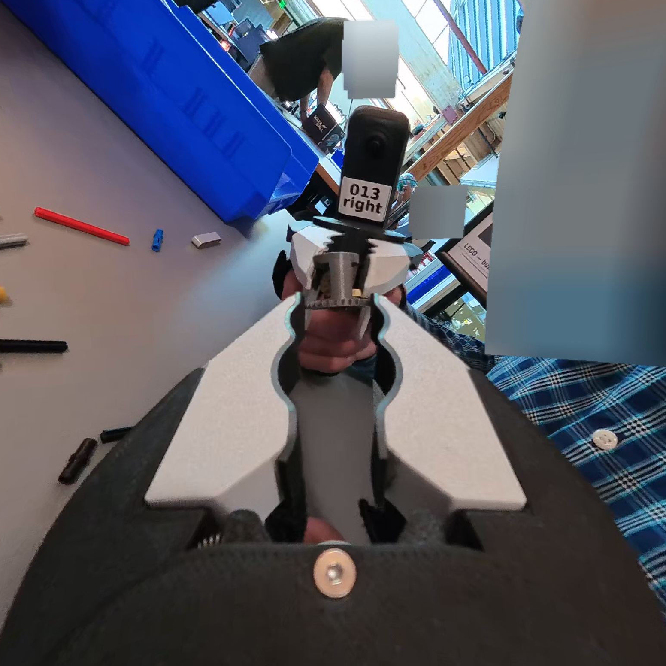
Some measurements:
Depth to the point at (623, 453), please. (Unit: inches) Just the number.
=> 7.2
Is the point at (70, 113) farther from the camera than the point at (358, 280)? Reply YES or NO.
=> YES
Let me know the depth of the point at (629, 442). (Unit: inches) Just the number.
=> 7.3
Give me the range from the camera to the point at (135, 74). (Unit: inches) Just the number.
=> 12.2
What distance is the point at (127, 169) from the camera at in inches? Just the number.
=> 11.2
